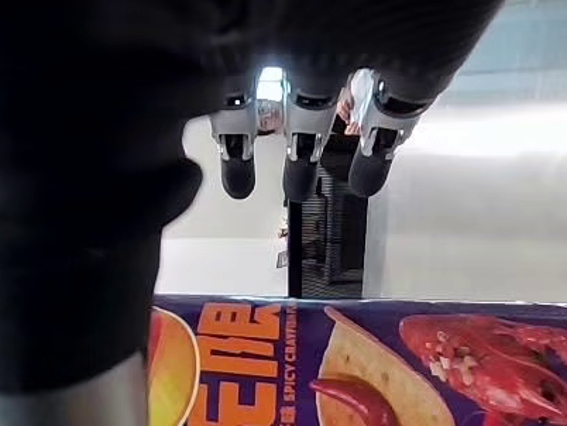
Which has the larger depth value, pixel (481,354) or pixel (147,323)? -> pixel (481,354)
When you look at this picture and think about how far things are from the camera, which would you say is nearer, pixel (519,350) or pixel (422,34)? -> pixel (422,34)
Pixel (327,405): more than 7 cm from the lens or not? -> yes
